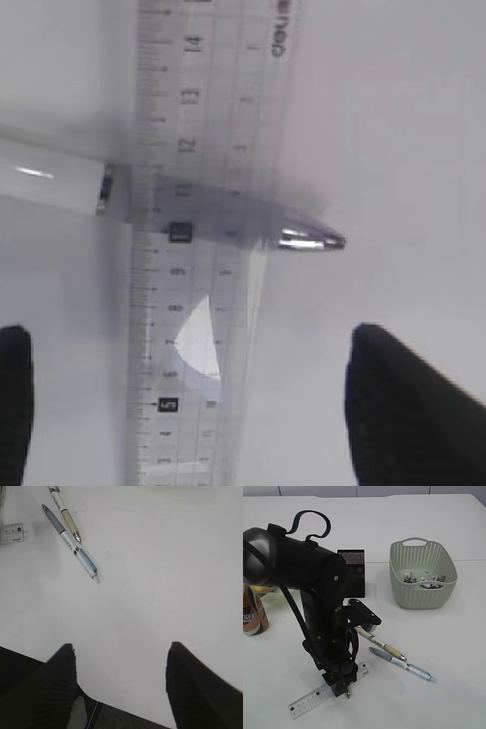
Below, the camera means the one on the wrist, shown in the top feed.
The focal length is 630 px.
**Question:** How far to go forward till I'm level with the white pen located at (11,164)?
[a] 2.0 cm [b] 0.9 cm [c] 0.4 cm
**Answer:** a

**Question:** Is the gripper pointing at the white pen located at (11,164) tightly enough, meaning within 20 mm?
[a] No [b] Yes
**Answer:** a

